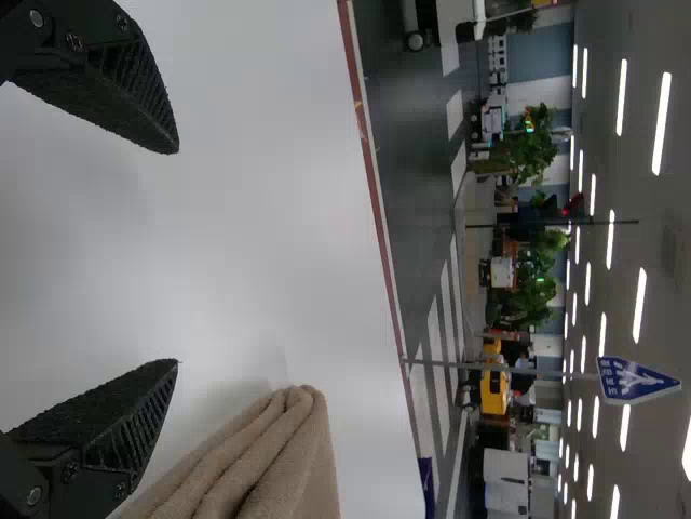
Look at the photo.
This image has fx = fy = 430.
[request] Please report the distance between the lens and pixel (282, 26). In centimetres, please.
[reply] I'd estimate 38.9 cm.
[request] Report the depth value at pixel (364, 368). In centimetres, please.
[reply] Approximately 57.3 cm.
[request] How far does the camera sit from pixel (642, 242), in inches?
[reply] Looks like 238.0 in.
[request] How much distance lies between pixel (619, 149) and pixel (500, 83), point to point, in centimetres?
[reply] approx 622.5 cm
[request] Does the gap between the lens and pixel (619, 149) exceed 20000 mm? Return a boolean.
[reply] false
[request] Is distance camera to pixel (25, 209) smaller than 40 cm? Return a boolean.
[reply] true
